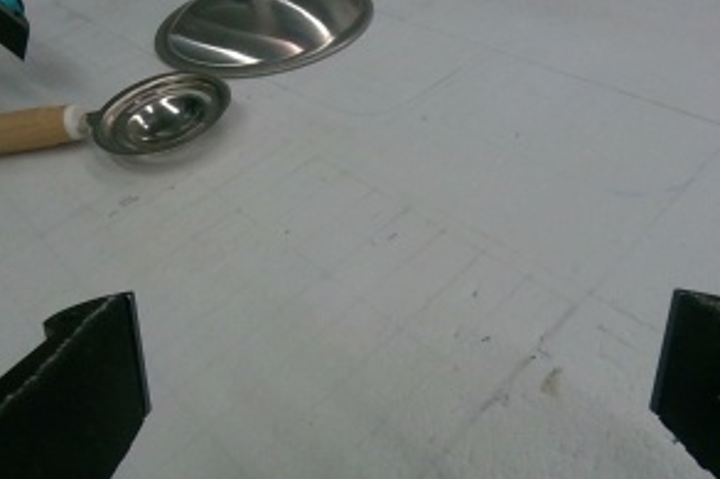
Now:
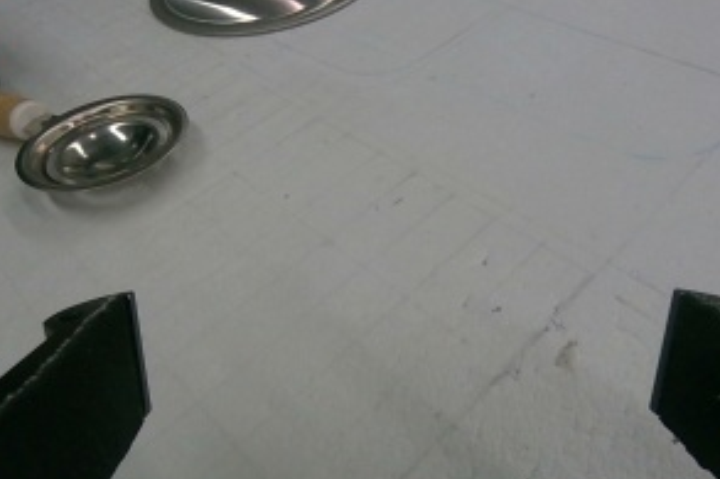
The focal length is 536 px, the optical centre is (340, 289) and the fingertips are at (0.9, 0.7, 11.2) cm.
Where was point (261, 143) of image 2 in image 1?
[263, 181]
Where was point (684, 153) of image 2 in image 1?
[659, 189]
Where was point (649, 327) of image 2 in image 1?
[629, 354]
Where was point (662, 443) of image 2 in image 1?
[642, 464]
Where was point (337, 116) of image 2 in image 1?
[335, 155]
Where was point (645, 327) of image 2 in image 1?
[625, 355]
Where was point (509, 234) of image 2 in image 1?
[497, 267]
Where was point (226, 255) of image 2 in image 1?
[230, 288]
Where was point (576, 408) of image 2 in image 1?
[561, 432]
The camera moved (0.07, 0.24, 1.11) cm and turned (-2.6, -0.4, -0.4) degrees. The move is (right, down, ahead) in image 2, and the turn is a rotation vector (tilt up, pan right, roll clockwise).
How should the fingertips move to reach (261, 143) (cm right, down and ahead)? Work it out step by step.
Match in image 1: (263, 181)
Lens distortion: small
With the camera's turn undone = (263, 181) rotated by (2.6, 0.4, 0.4) degrees = (267, 155)
Shift in y = 155 − 143 = 12 px
Pixels from centre = 155 − 289 = -134 px
Depth = (focal length × move down − pixels from centre × move ahead) / shift = (536 × 0.24 − (-134) × 1.11) / 12 = (128.64 − (-148.74)) / 12 = 277.38 / 12 = 23.1 cm
Right of the camera = (x − centre x) × depth / focal length = (261 − 340) × 23.1 / 536 = -3.4 cm
Down from the camera = (y − centre y) × depth / focal length = (143 − 289) × 23.1 / 536 = -6.3 cm
Offset = (right, down, depth) − fingertips = (-3.4, -6.3, 23.1) − (0.9, 0.7, 11.2) = (-4.3, -7.0, 11.9) cm
Between the fingers? no
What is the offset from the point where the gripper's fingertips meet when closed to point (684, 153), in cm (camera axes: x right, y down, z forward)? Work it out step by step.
Match in image 1: (659, 189)
Lens distortion: small
With the camera's turn undone = (659, 189) rotated by (2.6, 0.4, 0.4) degrees = (668, 165)
Shift in x = 668 − 684 = -16 px
Pixels from centre = 668 − 340 = 328 px
Depth = (focal length × move right − pixels from centre × move ahead) / shift = (536 × 0.07 − 328 × 1.11) / (-16) = (37.52 − 364.08) / (-16) = -326.56 / (-16) = 20.4 cm
Right of the camera = (x − centre x) × depth / focal length = (684 − 340) × 20.4 / 536 = 13.1 cm
Down from the camera = (y − centre y) × depth / focal length = (153 − 289) × 20.4 / 536 = -5.2 cm
Offset = (right, down, depth) − fingertips = (13.1, -5.2, 20.4) − (0.9, 0.7, 11.2) = (12.2, -5.9, 9.2) cm
Between the fingers? no
